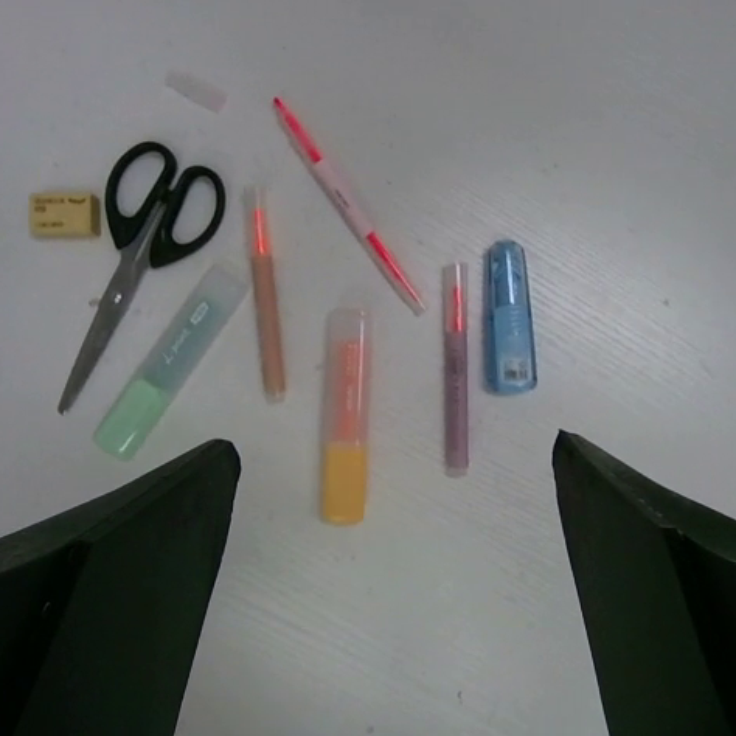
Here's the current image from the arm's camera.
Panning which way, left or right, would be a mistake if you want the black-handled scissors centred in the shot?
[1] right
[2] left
[1]

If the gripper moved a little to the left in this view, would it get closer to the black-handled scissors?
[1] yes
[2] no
[1]

